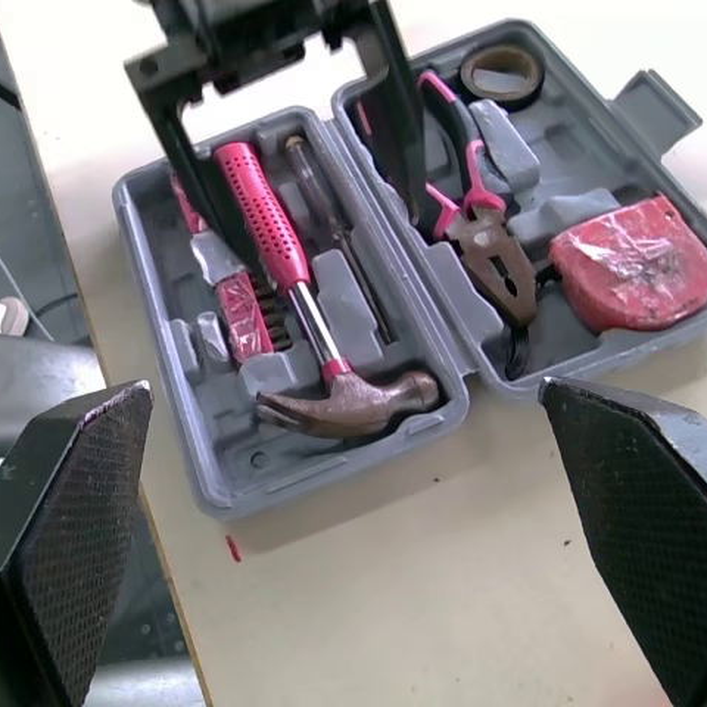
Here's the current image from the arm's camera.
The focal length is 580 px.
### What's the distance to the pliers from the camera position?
roughly 27.0cm

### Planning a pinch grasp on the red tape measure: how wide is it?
roughly 5.9cm

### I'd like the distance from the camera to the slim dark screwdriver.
roughly 29.0cm

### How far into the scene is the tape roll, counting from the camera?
roughly 31.6cm

